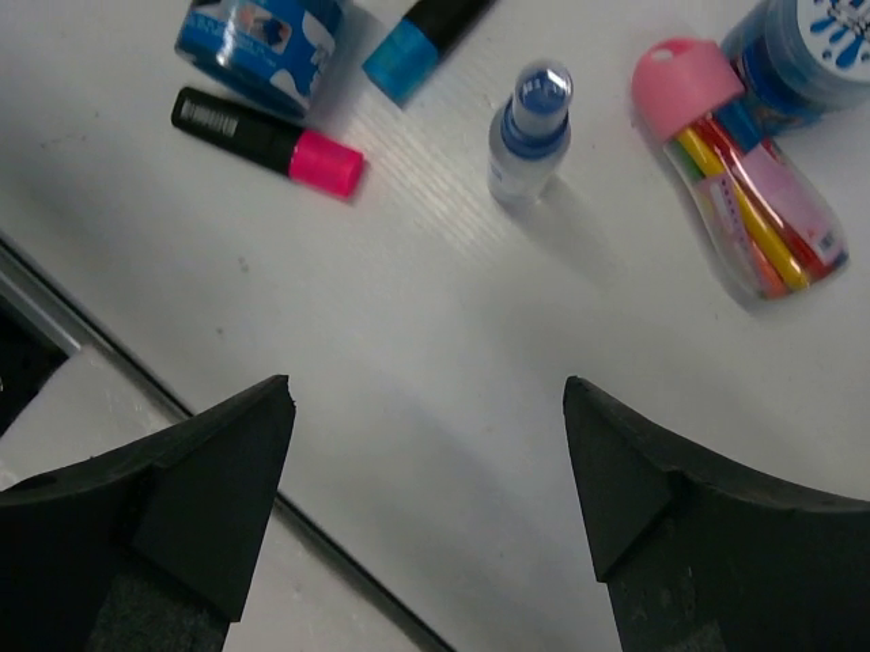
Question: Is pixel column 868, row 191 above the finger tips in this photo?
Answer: yes

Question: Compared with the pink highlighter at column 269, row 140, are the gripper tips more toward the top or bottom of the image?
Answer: bottom

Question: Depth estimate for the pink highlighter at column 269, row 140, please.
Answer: 10.7 inches

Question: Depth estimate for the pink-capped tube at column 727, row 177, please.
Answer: 9.4 inches

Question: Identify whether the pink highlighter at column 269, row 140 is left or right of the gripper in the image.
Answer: left

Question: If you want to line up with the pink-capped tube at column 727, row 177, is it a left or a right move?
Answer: right

